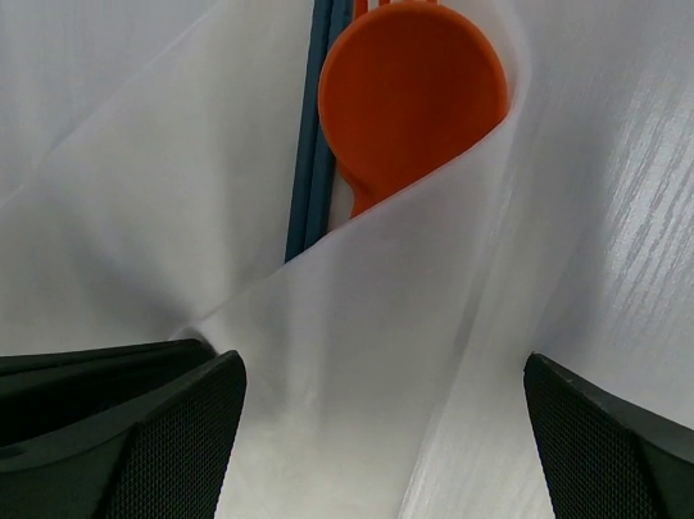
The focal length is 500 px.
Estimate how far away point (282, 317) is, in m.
0.159
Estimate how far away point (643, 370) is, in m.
0.144
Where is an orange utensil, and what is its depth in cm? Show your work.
Location: (412, 80)
Edge pixels: (322, 127), (481, 34)
Span in the image = √((481 - 322)² + (127 - 34)²) = 184 px
Real span ≈ 4.0 cm
Distance from the camera = focal length × real span / span in the image = 500 × 4.0 / 184 = 10.9 cm
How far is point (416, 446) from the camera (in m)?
0.172
